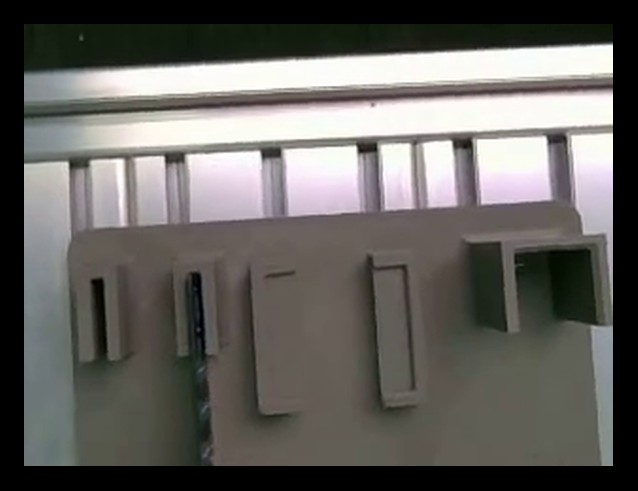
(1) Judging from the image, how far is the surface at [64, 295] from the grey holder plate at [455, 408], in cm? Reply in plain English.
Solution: It's about 16.3 cm.
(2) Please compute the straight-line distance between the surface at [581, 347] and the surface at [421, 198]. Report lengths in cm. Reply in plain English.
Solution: approx 8.8 cm
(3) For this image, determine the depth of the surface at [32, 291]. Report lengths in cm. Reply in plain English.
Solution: It's roughly 29.6 cm from the lens.
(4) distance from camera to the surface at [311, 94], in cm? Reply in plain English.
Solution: Its depth is about 30.9 cm.
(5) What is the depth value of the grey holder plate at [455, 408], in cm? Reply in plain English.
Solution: Estimated at 30.5 cm.
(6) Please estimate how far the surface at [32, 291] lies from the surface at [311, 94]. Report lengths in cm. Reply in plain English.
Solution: Roughly 13.9 cm.
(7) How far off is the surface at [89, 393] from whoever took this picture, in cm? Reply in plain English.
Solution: The depth is 29.3 cm.
